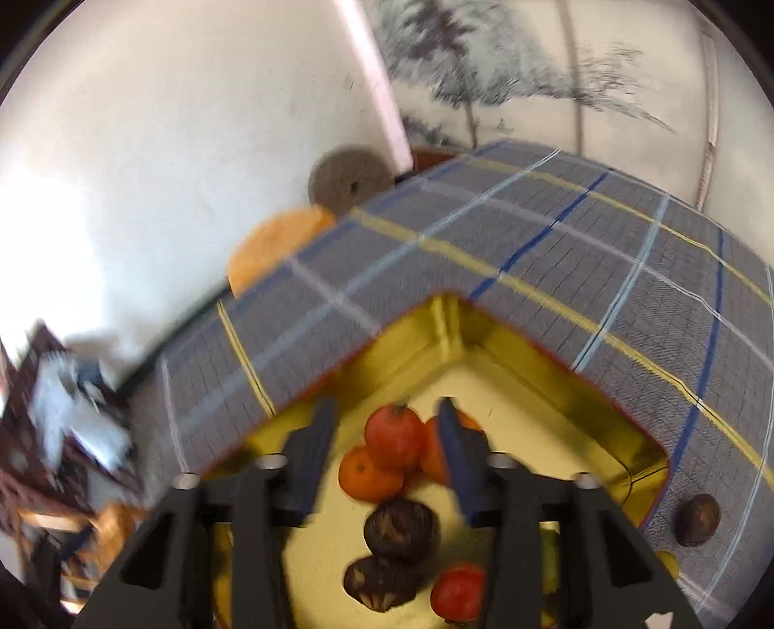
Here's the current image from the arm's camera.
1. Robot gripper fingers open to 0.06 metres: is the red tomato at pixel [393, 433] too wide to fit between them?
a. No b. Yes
a
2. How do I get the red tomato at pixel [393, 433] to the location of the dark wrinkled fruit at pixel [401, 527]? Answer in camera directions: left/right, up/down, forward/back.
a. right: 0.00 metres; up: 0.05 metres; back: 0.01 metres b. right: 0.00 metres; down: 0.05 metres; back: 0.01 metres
b
